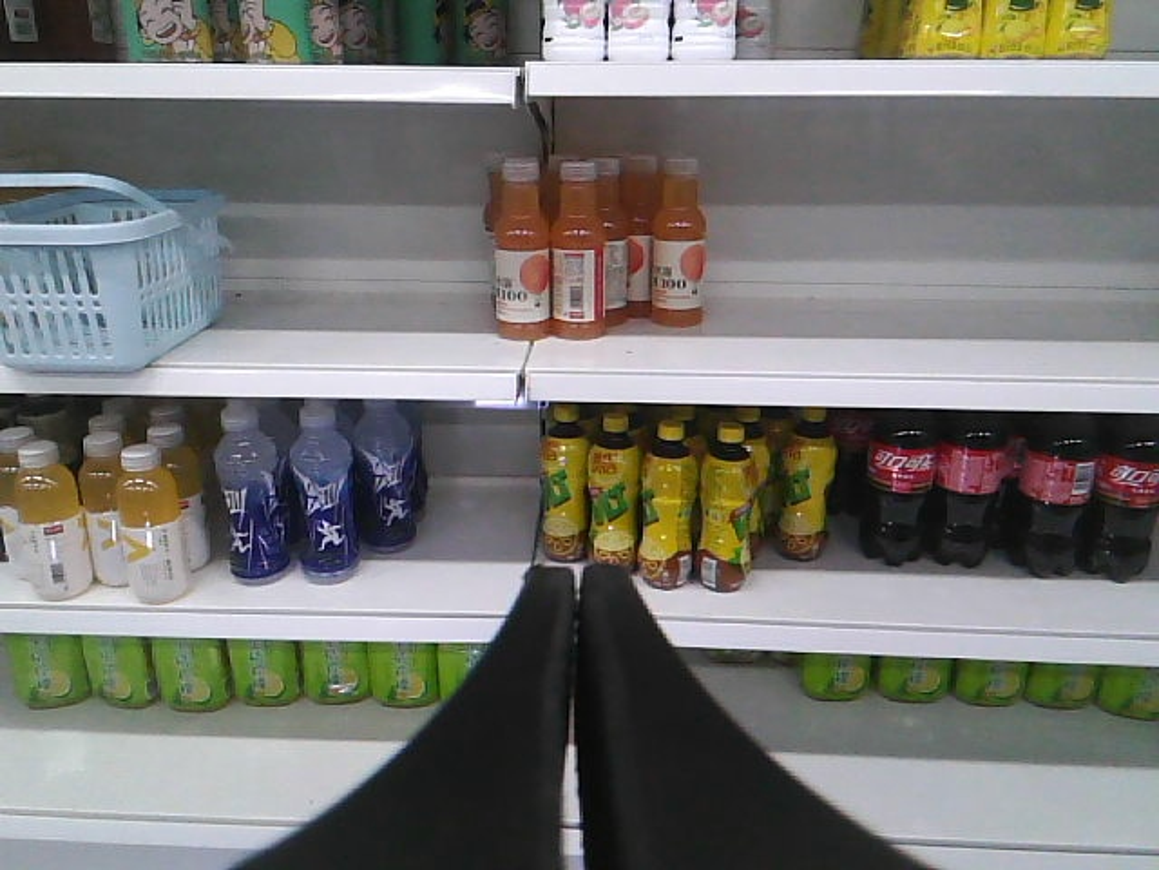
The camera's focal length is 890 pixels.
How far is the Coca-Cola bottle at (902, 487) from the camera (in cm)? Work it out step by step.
Real size ≈ 7.2 cm
Opposite edges: (868, 484), (929, 490)
Size in the image = √((929 − 868)² + (490 − 484)²) = 61 px
Depth = focal length × real size / size in the image = 890 × 7.2 / 61 = 105.0 cm
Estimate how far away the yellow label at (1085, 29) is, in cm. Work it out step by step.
Real size ≈ 6.0 cm
Opposite edges: (1047, 29), (1109, 29)
Size in the image = 1109 − 1047 = 62 px
Depth = focal length × real size / size in the image = 890 × 6.0 / 62 = 86.1 cm
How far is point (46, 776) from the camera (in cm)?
115.3
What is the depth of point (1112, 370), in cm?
93.3
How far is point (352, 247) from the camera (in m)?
1.092
